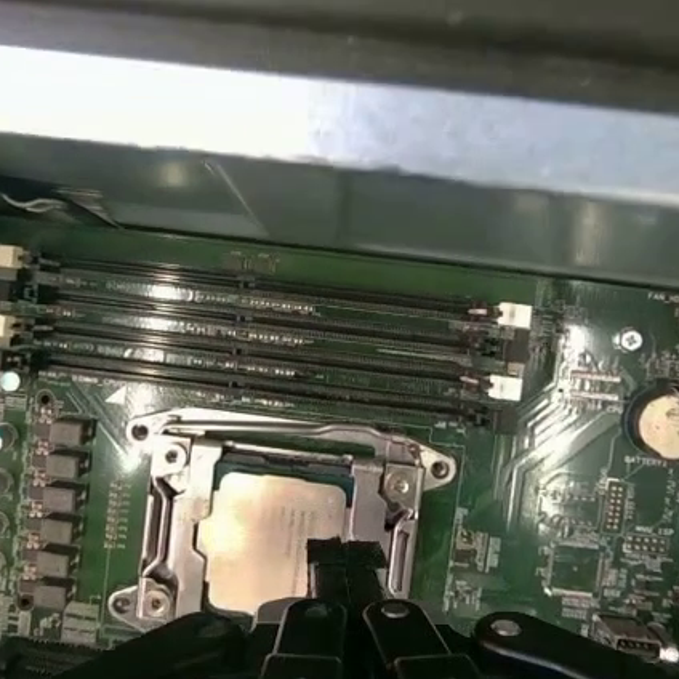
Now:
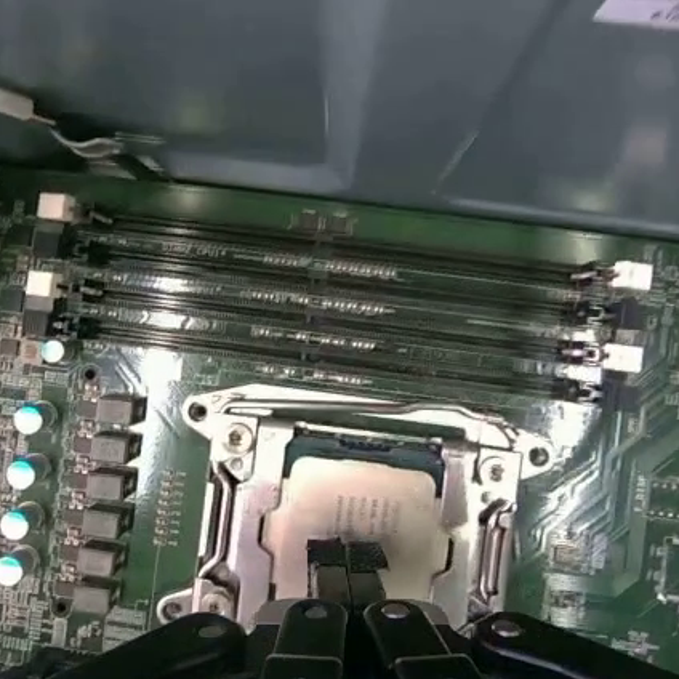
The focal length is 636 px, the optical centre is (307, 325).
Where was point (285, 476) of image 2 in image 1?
[215, 489]
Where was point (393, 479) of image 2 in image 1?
[309, 492]
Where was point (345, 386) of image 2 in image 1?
[268, 409]
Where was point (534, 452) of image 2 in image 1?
[435, 466]
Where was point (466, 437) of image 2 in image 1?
[375, 454]
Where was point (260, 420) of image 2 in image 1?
[193, 440]
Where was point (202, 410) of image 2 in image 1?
[144, 431]
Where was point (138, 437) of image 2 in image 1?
[87, 455]
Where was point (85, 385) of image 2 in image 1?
[41, 408]
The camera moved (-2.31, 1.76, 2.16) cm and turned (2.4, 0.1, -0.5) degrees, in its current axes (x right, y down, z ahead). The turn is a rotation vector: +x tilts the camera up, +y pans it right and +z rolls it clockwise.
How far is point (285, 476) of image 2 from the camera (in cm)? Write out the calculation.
In image 1: (215, 489)
Lens distortion: small
With the camera's turn undone = (215, 489) rotated by (-2.4, -0.1, 0.5) degrees = (211, 517)
Parallax in x = 211 - 285 = -74 px
Pixels from centre = 211 - 307 = -96 px
Depth = (focal length × move right - pixels from centre × move ahead) / parallax = (636 × (-2.31) - (-96) × 2.16) / (-74) = (-1469.16 - (-207.36)) / (-74) = -1261.8 / (-74) = 17.1 cm
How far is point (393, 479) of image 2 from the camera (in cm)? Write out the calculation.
In image 1: (309, 492)
Lens distortion: small
With the camera's turn undone = (309, 492) rotated by (-2.4, -0.1, 0.5) degrees = (306, 521)
Parallax in x = 306 - 393 = -87 px
Pixels from centre = 306 - 307 = -1 px
Depth = (focal length × move right - pixels from centre × move ahead) / parallax = (636 × (-2.31) - (-1) × 2.16) / (-87) = (-1469.16 - (-2.16)) / (-87) = -1467 / (-87) = 16.9 cm
